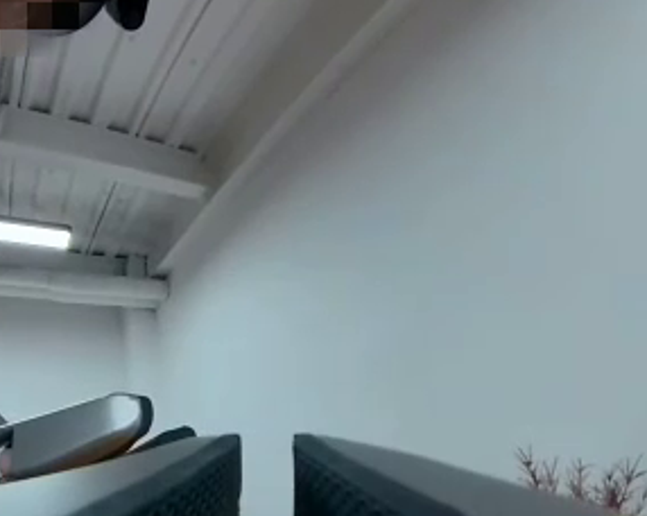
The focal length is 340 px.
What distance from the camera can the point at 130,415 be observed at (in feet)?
0.46

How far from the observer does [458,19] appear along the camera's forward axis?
3.985 ft

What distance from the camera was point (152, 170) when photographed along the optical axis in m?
1.96

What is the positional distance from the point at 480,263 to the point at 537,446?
605mm

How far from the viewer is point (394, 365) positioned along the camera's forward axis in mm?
1306

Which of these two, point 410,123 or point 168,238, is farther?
point 168,238

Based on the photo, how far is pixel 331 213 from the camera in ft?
5.30

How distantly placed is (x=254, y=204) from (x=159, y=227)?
1.37m

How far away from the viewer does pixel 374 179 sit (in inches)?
57.72

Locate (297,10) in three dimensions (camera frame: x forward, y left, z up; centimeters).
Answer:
(159.7, 9.4, 132.0)

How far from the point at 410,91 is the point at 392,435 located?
4.548ft

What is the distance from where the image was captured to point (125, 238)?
9.491 feet

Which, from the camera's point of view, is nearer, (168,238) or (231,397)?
(231,397)

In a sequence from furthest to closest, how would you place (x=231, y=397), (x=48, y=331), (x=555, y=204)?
1. (x=48, y=331)
2. (x=231, y=397)
3. (x=555, y=204)

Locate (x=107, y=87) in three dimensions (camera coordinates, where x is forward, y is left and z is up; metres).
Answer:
(1.593, 1.203, 1.007)

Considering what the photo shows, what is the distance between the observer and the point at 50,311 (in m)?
2.58

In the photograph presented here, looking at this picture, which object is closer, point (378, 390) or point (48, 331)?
point (378, 390)

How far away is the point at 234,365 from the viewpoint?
2033 millimetres

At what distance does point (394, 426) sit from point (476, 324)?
50.5 cm

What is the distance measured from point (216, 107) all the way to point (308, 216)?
3.301 feet

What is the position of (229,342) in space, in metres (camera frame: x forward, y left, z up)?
(2.095, 0.595, -0.551)

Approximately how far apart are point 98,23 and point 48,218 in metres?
1.79

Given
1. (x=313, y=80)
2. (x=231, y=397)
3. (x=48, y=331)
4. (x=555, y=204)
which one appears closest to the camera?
(x=555, y=204)
